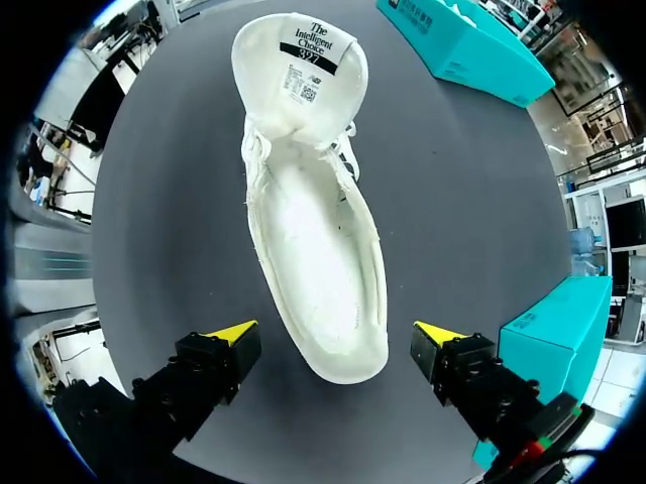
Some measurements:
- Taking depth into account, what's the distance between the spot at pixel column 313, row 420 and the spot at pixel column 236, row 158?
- 33.4 cm
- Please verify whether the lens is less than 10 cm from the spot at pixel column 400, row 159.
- no
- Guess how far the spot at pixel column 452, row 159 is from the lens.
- 23.8 cm
